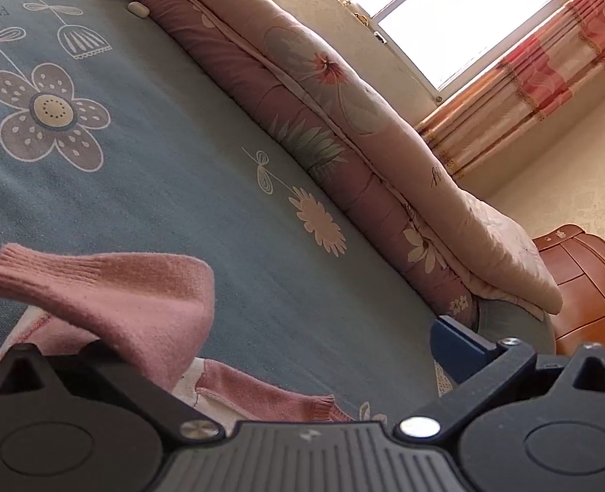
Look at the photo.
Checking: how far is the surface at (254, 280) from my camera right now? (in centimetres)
approximately 43.5 cm
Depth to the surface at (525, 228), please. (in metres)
approximately 1.838 m
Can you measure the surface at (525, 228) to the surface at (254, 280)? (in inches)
approximately 75.5 in
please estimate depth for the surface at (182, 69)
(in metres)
approximately 0.636 m
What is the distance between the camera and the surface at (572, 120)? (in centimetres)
approximately 197.9 cm
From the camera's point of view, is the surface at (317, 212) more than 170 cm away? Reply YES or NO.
NO
